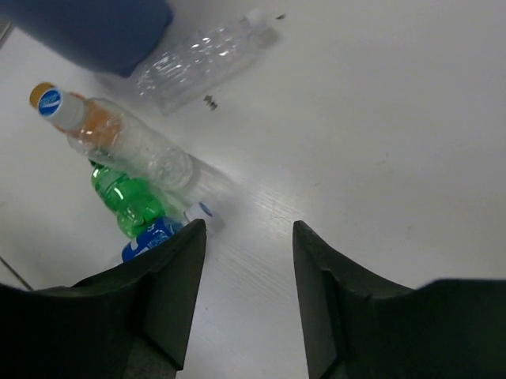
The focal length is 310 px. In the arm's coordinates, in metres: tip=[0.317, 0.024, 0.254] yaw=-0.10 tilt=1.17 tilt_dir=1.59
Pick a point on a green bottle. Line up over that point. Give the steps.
Green bottle: at (127, 201)
Spot straight below the gripper: (310, 257)
Offset right in the image ≈ -0.227 m
Offset up in the image ≈ 0.070 m
Image right, in the arm's axes = (cos(yaw), sin(yaw)) = (cos(-0.10), sin(-0.10)) = (0.995, -0.100)
Image up, in the arm's axes = (-sin(yaw), cos(yaw)) = (0.100, 0.995)
Move = offset right × image right + offset up × image up = -0.227 × (0.995, -0.100) + 0.070 × (0.100, 0.995) = (-0.219, 0.092) m
Goal = tip + move = (0.317, 0.024) + (-0.219, 0.092) = (0.098, 0.116) m
Distance to move = √((-0.219)² + 0.092²) = 0.238 m
Lined up before the move (within 0.02 m)? 0.238 ≥ 0.02, so no
